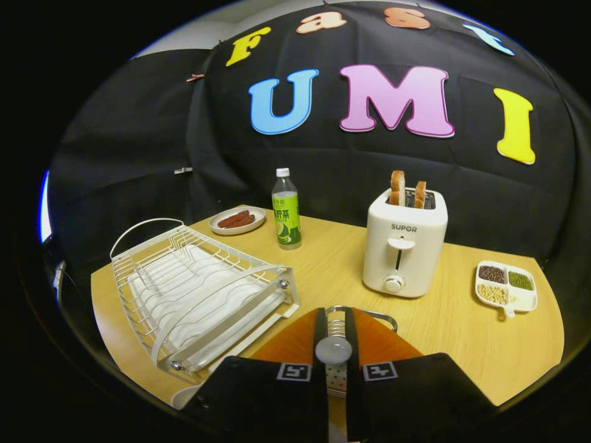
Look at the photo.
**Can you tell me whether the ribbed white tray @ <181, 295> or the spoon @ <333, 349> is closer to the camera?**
The spoon

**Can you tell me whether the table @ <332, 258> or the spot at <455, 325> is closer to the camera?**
The spot at <455, 325>

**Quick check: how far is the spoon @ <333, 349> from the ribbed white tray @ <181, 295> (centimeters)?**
Around 37.5 centimeters

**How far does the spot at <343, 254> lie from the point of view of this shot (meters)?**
Around 0.442 meters

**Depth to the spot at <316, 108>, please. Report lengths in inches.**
Around 23.2 inches

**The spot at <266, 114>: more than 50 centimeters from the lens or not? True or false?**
True

